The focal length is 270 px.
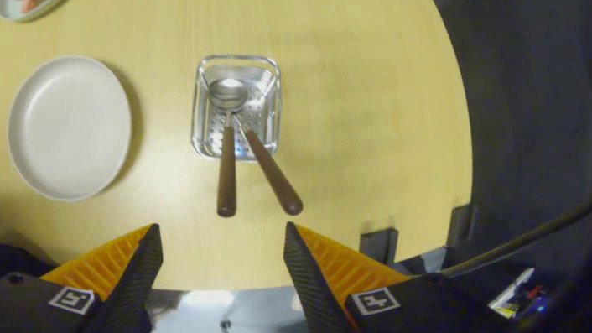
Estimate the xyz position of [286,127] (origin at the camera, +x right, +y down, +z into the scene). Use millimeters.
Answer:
(-11, -55, 340)

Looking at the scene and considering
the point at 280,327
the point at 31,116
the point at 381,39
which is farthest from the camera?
the point at 280,327

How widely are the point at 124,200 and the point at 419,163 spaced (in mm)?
412

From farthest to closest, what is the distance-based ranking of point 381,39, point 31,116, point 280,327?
point 280,327, point 381,39, point 31,116

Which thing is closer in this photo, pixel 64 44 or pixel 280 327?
pixel 64 44

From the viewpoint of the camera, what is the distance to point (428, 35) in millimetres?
393

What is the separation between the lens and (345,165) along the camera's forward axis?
1.179ft

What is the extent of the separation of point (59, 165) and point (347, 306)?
1.228 ft

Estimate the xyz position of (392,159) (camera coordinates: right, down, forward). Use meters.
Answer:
(0.137, -0.007, 0.376)

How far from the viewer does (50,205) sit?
0.26 meters

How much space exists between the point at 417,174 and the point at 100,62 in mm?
472

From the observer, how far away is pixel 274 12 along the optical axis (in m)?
0.33

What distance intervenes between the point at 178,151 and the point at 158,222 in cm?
10.6

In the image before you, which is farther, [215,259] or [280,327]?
[280,327]

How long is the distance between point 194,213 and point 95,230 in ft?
0.46

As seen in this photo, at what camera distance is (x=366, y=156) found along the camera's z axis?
0.37 meters

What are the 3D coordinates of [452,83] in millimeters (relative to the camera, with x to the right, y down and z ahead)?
(284, -148, 406)

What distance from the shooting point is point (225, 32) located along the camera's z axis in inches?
12.54

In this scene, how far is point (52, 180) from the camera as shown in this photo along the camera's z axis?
0.844 ft

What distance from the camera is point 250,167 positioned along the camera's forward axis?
332 mm

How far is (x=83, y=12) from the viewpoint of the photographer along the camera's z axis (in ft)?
0.87

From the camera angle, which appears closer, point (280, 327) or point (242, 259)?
point (242, 259)

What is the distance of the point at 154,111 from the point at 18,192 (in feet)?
0.87
